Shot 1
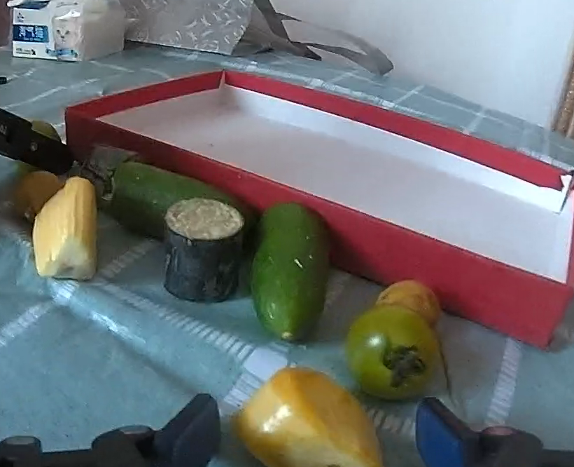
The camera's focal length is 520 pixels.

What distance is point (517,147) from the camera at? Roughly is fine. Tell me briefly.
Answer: 51 centimeters or so.
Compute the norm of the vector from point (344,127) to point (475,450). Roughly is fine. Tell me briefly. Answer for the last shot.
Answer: Around 35 centimeters.
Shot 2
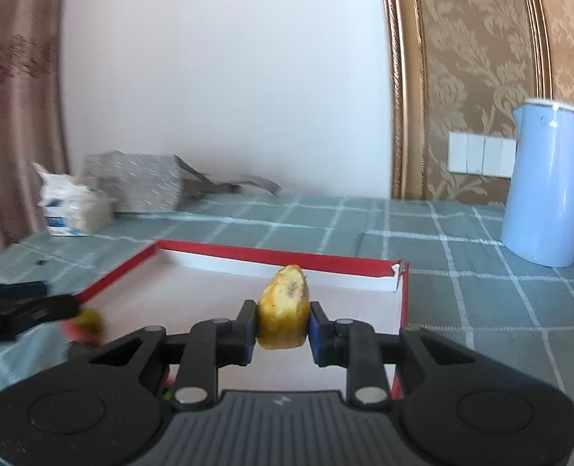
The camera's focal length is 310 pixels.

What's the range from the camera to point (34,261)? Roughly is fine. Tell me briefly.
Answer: Maybe 42 centimeters.
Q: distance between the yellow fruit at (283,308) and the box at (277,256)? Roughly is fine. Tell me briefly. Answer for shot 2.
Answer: Close to 23 centimeters.
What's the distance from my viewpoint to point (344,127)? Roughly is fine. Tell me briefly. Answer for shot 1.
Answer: Point (344,127) sits about 42 centimeters away.
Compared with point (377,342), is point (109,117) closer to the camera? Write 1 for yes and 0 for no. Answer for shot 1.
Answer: 0
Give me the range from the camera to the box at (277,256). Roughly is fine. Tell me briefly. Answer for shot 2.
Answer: Depth: 35 centimeters.
